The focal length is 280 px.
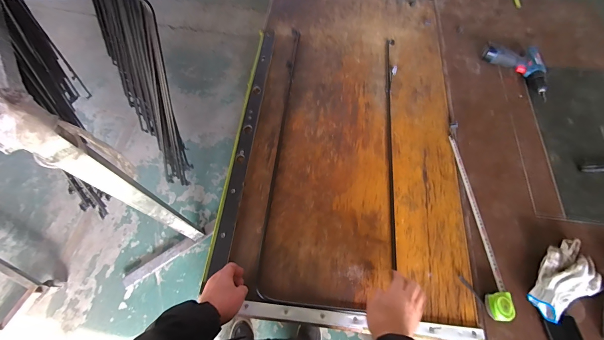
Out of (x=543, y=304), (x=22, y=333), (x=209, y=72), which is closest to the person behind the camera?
(x=543, y=304)

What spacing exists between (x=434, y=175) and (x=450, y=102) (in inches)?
11.11

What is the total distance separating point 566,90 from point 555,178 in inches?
15.16

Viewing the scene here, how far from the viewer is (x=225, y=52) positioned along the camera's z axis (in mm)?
2007

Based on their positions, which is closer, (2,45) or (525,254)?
(2,45)

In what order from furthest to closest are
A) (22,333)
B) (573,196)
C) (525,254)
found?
(22,333)
(573,196)
(525,254)

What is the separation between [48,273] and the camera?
141.2 cm

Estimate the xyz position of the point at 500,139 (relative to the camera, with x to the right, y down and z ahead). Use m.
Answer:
(0.598, -0.092, 0.842)

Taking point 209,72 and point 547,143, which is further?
point 209,72

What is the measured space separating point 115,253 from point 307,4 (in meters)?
1.476

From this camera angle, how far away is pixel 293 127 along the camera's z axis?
0.851m

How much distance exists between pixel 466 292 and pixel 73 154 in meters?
0.892

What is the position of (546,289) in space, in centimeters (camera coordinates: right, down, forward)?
(56.3, 27.5, 64.2)

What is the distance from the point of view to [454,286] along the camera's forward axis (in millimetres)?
669

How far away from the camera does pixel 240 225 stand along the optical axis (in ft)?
2.372

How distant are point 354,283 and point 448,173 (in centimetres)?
41.0

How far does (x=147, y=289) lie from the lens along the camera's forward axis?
1355 millimetres

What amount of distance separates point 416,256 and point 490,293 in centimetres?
17.5

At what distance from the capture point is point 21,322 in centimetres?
120.8

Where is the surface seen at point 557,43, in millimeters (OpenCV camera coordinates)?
(933, -461, 1019)

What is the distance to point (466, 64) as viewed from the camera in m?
0.971

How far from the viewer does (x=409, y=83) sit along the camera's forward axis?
940 mm

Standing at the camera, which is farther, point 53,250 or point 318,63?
point 53,250
